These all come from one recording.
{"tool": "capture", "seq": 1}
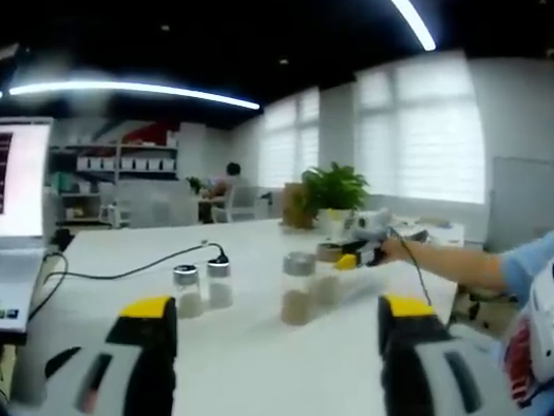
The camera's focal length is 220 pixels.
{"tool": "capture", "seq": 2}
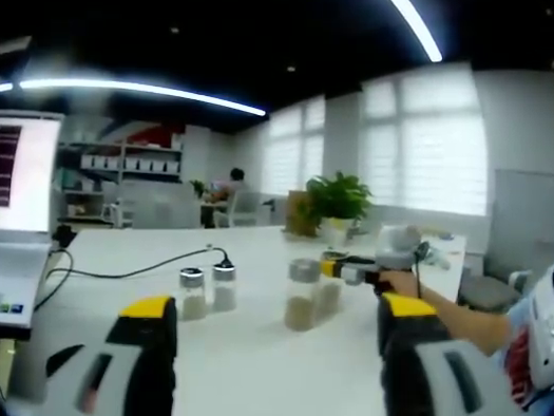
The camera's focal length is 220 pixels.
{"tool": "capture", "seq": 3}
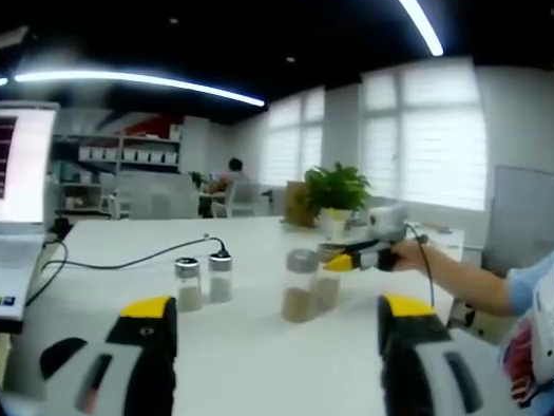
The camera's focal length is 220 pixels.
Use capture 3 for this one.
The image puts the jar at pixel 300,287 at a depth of 34.1 cm.
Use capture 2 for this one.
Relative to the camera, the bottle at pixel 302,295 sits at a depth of 34.4 cm.
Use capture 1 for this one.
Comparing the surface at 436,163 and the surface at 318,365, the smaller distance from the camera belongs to the surface at 318,365.
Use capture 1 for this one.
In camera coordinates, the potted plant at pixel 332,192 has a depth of 105.9 cm.
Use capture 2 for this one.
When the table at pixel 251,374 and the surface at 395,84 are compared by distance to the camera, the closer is the table at pixel 251,374.
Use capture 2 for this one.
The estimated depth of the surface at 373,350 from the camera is 27.9 cm.
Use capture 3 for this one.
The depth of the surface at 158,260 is 54.2 cm.
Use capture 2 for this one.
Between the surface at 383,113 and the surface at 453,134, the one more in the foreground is the surface at 453,134.
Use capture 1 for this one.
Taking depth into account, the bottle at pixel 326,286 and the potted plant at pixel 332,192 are 72.1 cm apart.
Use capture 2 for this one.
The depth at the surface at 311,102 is 350.0 cm.
